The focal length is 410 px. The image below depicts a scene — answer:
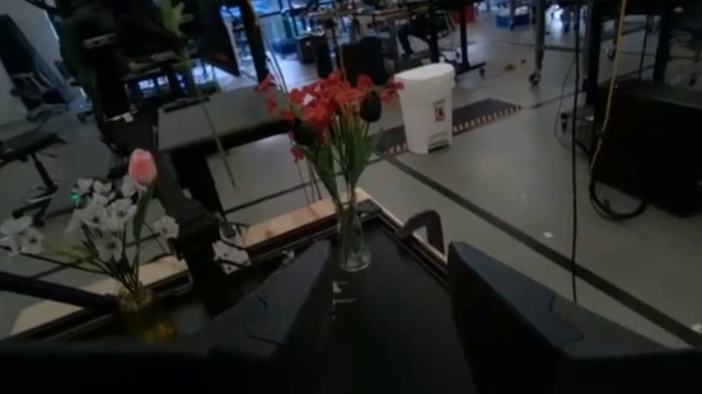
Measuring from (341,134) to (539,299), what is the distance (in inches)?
23.07

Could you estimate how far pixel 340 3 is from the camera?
17.003 ft

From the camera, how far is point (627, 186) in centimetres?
224.4

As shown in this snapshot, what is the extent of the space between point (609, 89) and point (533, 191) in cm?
70.2

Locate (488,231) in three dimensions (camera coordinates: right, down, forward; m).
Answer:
(0.740, 0.187, 2.222)

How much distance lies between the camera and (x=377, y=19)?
4.956 m

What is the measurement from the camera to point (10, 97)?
5.044m

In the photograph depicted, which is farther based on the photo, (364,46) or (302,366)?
(364,46)

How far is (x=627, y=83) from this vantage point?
7.267 feet

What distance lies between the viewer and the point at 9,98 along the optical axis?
505.4 centimetres

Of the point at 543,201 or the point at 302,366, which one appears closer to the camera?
the point at 302,366

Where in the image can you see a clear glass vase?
[351, 243]

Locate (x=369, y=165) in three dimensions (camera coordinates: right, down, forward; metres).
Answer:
(0.145, -0.243, 3.238)

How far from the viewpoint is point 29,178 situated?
405.6 centimetres

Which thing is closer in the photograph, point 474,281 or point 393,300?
point 474,281

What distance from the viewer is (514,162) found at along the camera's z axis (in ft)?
9.459

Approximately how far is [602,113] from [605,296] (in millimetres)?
1112

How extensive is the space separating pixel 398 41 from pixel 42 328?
203.47 inches
